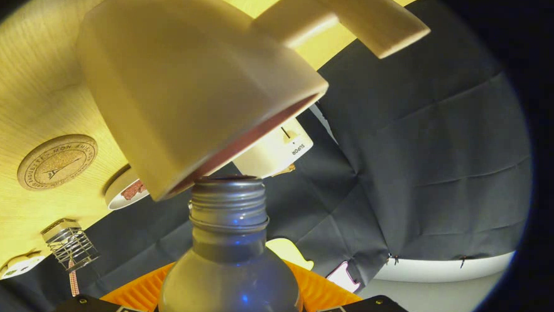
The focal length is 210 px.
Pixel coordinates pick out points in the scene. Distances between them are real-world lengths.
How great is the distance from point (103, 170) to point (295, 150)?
33.9 cm

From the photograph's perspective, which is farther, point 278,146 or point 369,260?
point 369,260

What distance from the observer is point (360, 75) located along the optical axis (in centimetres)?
76.1

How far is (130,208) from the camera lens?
1.658 feet

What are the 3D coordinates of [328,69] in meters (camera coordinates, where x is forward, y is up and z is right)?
(0.840, 0.448, 0.251)

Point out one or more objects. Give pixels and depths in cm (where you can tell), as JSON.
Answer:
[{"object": "bottle", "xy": [229, 287], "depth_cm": 6.1}, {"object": "dark cloth wall", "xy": [422, 155]}, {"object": "wooden table", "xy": [1, 111]}, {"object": "cream cup", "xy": [190, 80]}, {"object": "small dish", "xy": [122, 187], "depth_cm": 22.4}, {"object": "round cork coaster", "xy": [57, 161], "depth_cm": 9.3}]

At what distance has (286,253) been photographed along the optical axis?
0.76 m

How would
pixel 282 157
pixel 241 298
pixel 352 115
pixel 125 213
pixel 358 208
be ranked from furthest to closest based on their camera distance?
pixel 358 208
pixel 352 115
pixel 125 213
pixel 282 157
pixel 241 298

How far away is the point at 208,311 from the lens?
53 mm

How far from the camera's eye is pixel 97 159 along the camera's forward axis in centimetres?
15.9

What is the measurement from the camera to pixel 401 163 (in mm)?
861

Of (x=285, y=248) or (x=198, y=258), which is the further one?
(x=285, y=248)

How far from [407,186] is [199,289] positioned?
3.578ft

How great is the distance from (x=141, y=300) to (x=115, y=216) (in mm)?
613

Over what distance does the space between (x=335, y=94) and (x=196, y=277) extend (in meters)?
0.97

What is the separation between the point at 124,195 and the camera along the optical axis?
11.22 inches

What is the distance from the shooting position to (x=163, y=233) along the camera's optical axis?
54.3cm

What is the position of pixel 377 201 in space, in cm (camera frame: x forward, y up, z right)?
(107.3, -27.3, 59.9)
